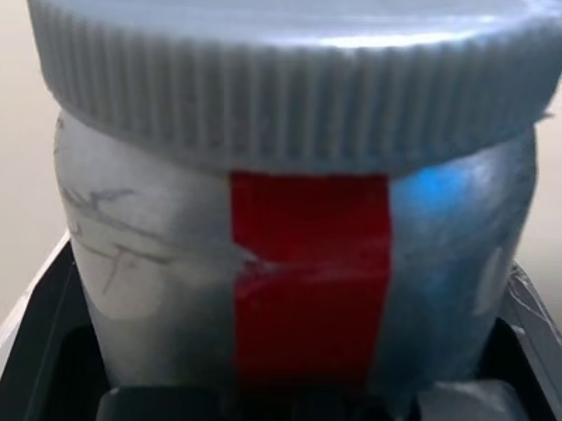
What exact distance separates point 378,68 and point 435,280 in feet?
0.087

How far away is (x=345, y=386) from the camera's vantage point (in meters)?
0.068

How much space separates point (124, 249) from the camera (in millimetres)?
62

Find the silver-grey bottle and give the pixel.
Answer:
(154, 249)

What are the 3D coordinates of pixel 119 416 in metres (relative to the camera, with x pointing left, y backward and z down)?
(0.018, -0.062, 0.023)

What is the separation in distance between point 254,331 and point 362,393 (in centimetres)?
1.6

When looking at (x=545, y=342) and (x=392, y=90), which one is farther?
(x=545, y=342)

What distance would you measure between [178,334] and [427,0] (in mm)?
45

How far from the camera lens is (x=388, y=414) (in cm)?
6.6

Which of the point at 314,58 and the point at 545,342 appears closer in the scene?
the point at 314,58

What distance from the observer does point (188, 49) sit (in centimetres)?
4.7

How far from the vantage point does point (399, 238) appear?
0.059 meters

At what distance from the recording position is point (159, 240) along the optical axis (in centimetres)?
5.9

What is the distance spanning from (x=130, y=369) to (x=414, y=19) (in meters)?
0.055

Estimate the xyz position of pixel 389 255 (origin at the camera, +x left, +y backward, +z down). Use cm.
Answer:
(-1.1, -5.9, 0.5)

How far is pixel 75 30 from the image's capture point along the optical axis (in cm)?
5.0

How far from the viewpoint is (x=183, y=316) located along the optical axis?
0.208ft
